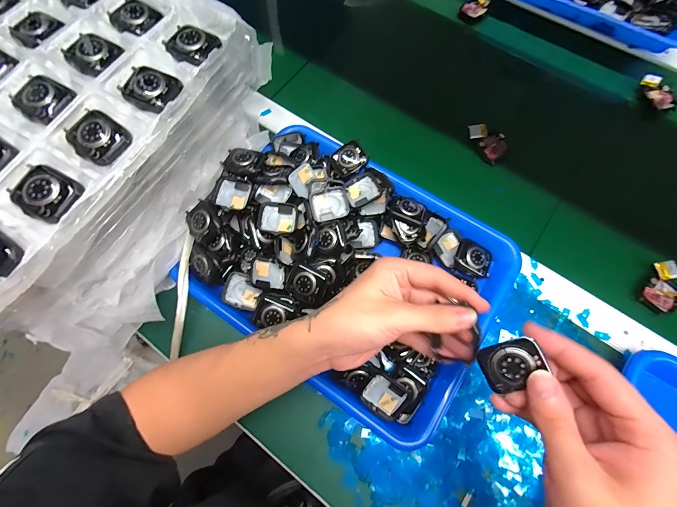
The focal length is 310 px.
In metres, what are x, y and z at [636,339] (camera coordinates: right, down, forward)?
(0.324, 0.093, 0.339)

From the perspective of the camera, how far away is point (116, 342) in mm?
346

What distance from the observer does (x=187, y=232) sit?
355 mm

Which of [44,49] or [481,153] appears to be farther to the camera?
[481,153]

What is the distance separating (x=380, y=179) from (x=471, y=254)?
0.14 metres

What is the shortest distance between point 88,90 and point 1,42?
111mm

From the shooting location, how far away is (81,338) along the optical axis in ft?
1.05

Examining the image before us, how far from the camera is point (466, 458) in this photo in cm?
31.0

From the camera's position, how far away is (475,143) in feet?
1.37

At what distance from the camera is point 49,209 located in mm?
233

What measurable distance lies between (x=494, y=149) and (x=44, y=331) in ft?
1.77

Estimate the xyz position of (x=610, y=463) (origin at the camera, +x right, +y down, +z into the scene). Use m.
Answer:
(0.148, 0.114, 0.169)

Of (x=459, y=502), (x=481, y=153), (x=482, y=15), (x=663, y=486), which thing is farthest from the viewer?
(x=482, y=15)

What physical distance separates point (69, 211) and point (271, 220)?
17.2cm

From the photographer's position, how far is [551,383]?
19.1cm

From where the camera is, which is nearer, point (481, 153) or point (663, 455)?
point (663, 455)

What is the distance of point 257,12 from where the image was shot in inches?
32.71

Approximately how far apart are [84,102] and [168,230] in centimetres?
12.7

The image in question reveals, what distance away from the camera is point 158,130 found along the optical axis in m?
0.25

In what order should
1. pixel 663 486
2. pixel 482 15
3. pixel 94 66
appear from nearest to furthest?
1. pixel 663 486
2. pixel 94 66
3. pixel 482 15

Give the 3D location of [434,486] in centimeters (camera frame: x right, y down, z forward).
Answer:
(9.3, 22.7, 30.3)

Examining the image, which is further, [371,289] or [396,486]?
[396,486]

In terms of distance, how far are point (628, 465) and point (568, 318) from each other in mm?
215
